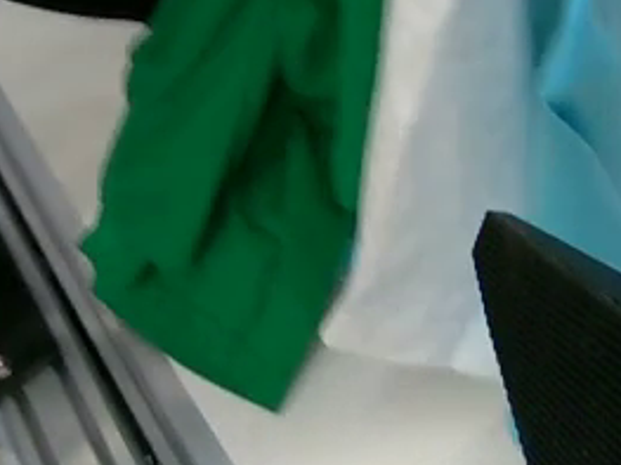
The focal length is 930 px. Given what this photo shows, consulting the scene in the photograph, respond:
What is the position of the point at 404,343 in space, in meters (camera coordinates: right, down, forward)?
(0.037, 0.044, 0.389)

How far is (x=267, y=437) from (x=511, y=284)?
1.329 feet

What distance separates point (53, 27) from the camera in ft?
2.51

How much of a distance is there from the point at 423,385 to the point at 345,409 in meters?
0.04

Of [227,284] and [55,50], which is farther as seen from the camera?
[55,50]

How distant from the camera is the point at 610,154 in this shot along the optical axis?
289 millimetres

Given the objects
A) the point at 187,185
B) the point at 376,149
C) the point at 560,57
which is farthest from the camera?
the point at 187,185

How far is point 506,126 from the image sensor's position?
320 millimetres

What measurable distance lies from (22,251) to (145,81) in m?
0.20

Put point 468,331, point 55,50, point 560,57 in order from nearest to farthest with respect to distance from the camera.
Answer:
point 560,57 < point 468,331 < point 55,50

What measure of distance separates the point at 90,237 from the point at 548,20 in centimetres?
35.0

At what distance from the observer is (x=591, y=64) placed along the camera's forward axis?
0.26 metres

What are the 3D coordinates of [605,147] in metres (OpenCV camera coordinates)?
(0.088, -0.026, 0.285)

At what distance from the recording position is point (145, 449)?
54.4cm

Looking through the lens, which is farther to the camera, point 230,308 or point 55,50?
point 55,50

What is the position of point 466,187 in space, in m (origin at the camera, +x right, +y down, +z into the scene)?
(0.055, -0.017, 0.336)

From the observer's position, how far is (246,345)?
0.54 meters

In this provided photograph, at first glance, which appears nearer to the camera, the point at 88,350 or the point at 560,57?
the point at 560,57

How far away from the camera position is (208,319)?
548mm

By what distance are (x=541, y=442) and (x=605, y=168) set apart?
17.8 centimetres

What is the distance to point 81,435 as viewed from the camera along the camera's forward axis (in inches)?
21.81

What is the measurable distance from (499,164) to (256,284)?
24.5cm

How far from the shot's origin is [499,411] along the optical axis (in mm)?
503
